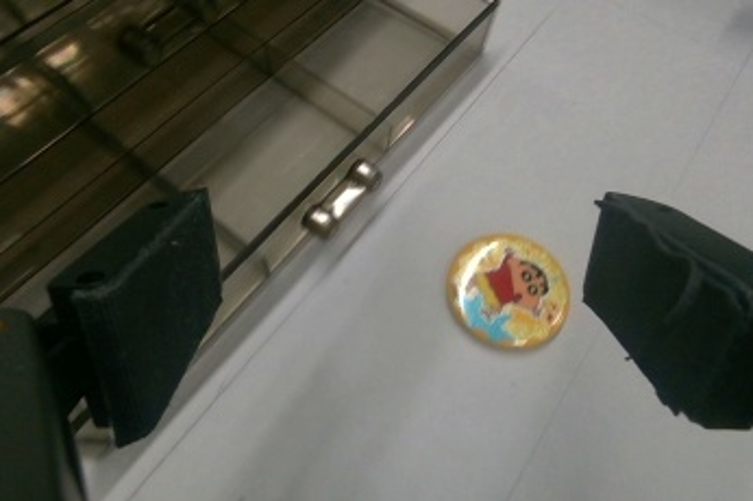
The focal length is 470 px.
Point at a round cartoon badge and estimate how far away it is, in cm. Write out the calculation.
Pixel: (508, 282)
Edge pixels: (449, 291), (569, 291)
Size in the image = 569 − 449 = 120 px
Actual size ≈ 4.2 cm
Depth = focal length × actual size / size in the image = 470 × 4.2 / 120 = 16.4 cm
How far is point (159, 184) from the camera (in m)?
0.184
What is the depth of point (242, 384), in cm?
15.4
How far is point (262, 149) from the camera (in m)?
0.194
